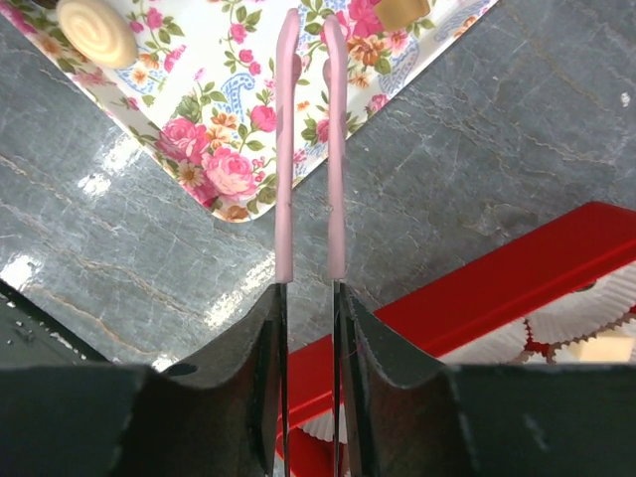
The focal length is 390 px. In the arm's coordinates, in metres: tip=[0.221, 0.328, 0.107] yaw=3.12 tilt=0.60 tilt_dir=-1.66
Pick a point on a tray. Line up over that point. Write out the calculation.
Tray: pixel (195, 99)
Where the gripper would land: (304, 231)
Gap right in the image ~ -0.059 m
Gap up in the image ~ 0.077 m
Image right, in the arm's axes = (cos(yaw), sin(yaw)) = (cos(3.12), sin(3.12)) = (-1.000, 0.022)
Image up, in the arm's axes = (-sin(yaw), cos(yaw)) = (-0.022, -1.000)
Move = gap right * image right + gap up * image up = -0.059 * (-1.000, 0.022) + 0.077 * (-0.022, -1.000) = (0.057, -0.078) m
Target = tip + move = (0.221, 0.328) + (0.057, -0.078) = (0.278, 0.250) m
Distance to move = sqrt(0.057**2 + (-0.078)**2) = 0.097 m
Lined up already (within 0.02 m)? 0.097 >= 0.02, so no
